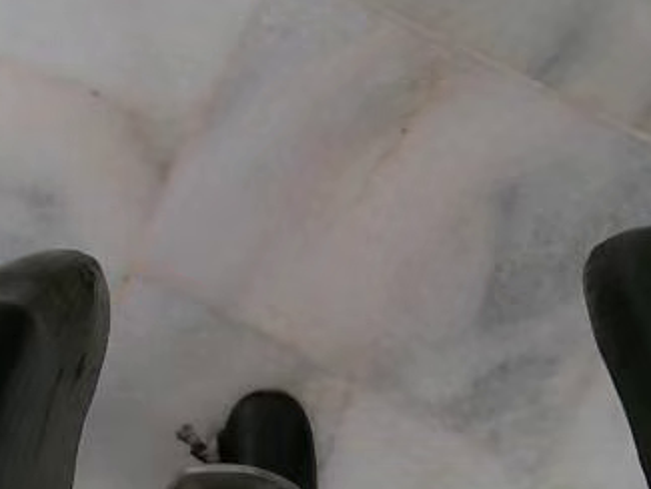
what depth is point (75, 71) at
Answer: Maybe 66.5 cm.
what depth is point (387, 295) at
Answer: Maybe 65.6 cm.
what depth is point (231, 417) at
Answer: Maybe 64.5 cm.
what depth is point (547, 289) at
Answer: Maybe 65.8 cm.
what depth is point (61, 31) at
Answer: Maybe 66.7 cm.
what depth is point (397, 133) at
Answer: Maybe 66.4 cm.
